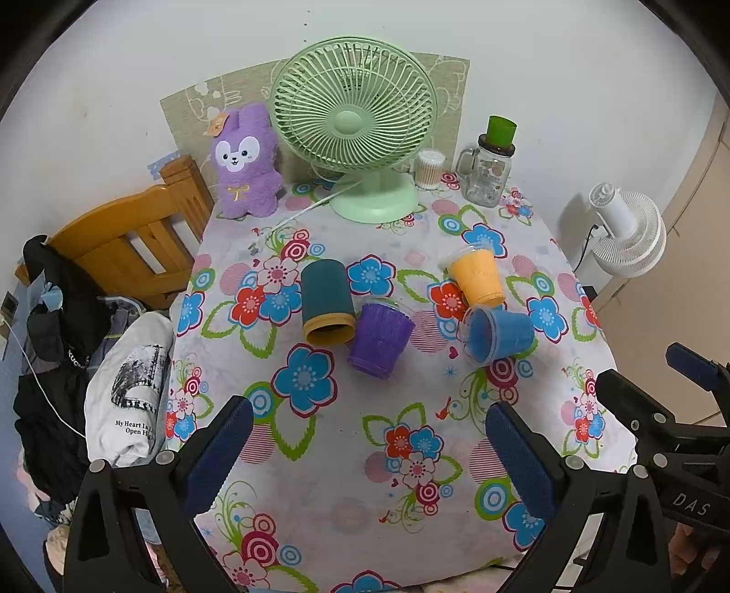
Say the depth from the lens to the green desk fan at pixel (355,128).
It's about 289 mm away.
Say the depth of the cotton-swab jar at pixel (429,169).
It's about 501 mm away.
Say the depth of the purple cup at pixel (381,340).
It's about 317 mm away.
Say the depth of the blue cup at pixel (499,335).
It's about 300 mm away.
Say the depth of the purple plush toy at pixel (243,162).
It's about 414 mm away.
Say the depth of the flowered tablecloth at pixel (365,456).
It's about 301 mm away.
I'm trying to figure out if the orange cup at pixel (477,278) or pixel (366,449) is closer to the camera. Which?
Pixel (366,449), I think.
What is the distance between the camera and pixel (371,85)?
About 236 mm from the camera.
